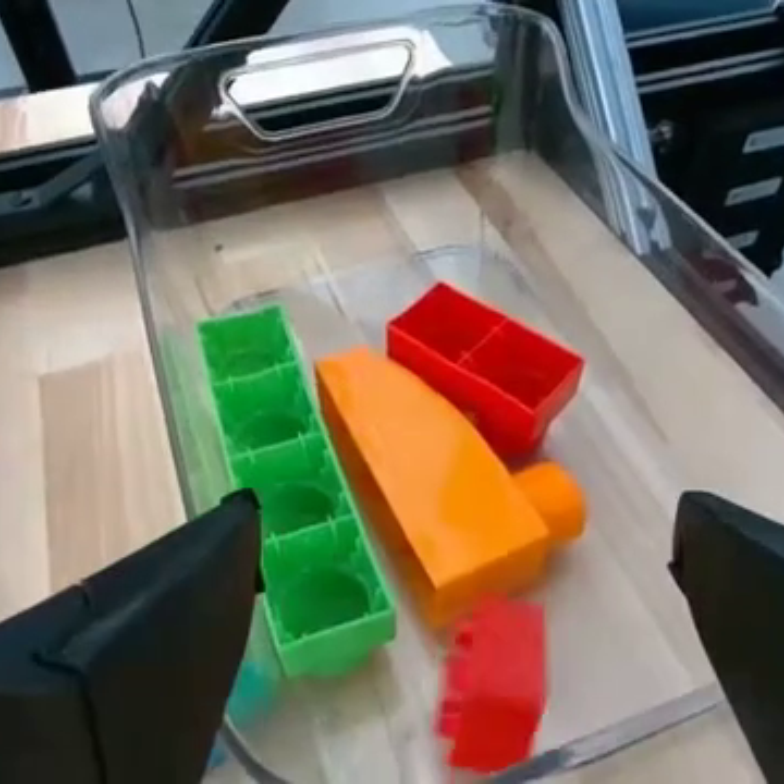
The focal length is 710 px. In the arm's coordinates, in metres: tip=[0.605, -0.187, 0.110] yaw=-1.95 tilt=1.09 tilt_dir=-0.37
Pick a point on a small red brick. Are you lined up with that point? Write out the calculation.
Small red brick: at (491, 680)
Where the gripper would land, going straight down: (457, 715)
Gap right in the image: about 0.008 m
Gap up in the image: about 0.005 m
Image right, in the arm's axes = (cos(yaw), sin(yaw)) = (cos(-1.95), sin(-1.95)) = (-0.370, -0.929)
Image up, in the arm's axes = (-sin(yaw), cos(yaw)) = (0.929, -0.370)
Move = gap right * image right + gap up * image up = 0.008 * (-0.370, -0.929) + 0.005 * (0.929, -0.370) = (0.002, -0.009) m
Target = tip + move = (0.605, -0.187) + (0.002, -0.009) = (0.607, -0.196) m
Length of the move = sqrt(0.002^2 + (-0.009)^2) = 0.009 m
Lined up (within 0.02 m)? 0.009 < 0.02, so yes
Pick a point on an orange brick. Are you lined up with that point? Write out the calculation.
Orange brick: at (430, 475)
Where the gripper would land, going straight down: (457, 715)
Gap right in the image: about -0.006 m
Gap up in the image: about 0.066 m
Image right, in the arm's axes = (cos(yaw), sin(yaw)) = (cos(-1.95), sin(-1.95)) = (-0.370, -0.929)
Image up, in the arm's axes = (-sin(yaw), cos(yaw)) = (0.929, -0.370)
Move = gap right * image right + gap up * image up = -0.006 * (-0.370, -0.929) + 0.066 * (0.929, -0.370) = (0.064, -0.019) m
Target = tip + move = (0.605, -0.187) + (0.064, -0.019) = (0.669, -0.206) m
Length of the move = sqrt(0.064^2 + (-0.019)^2) = 0.067 m
Lined up (within 0.02 m)? 0.067 >= 0.02, so no
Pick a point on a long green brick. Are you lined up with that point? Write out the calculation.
Long green brick: at (277, 491)
Where the gripper would land, going straight down: (457, 715)
Gap right in the image: about -0.051 m
Gap up in the image: about 0.061 m
Image right, in the arm's axes = (cos(yaw), sin(yaw)) = (cos(-1.95), sin(-1.95)) = (-0.370, -0.929)
Image up, in the arm's axes = (-sin(yaw), cos(yaw)) = (0.929, -0.370)
Move = gap right * image right + gap up * image up = -0.051 * (-0.370, -0.929) + 0.061 * (0.929, -0.370) = (0.076, 0.025) m
Target = tip + move = (0.605, -0.187) + (0.076, 0.025) = (0.681, -0.162) m
Length of the move = sqrt(0.076^2 + 0.025^2) = 0.080 m
Lined up (within 0.02 m)? 0.080 >= 0.02, so no
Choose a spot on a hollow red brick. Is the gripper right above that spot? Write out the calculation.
Hollow red brick: at (486, 366)
Where the gripper would land, going straight down: (457, 715)
Gap right in the image: about 0.013 m
Gap up in the image: about 0.110 m
Image right, in the arm's axes = (cos(yaw), sin(yaw)) = (cos(-1.95), sin(-1.95)) = (-0.370, -0.929)
Image up, in the arm's axes = (-sin(yaw), cos(yaw)) = (0.929, -0.370)
Move = gap right * image right + gap up * image up = 0.013 * (-0.370, -0.929) + 0.110 * (0.929, -0.370) = (0.097, -0.053) m
Target = tip + move = (0.605, -0.187) + (0.097, -0.053) = (0.702, -0.240) m
Length of the move = sqrt(0.097^2 + (-0.053)^2) = 0.111 m
Lined up (within 0.02 m)? 0.111 >= 0.02, so no
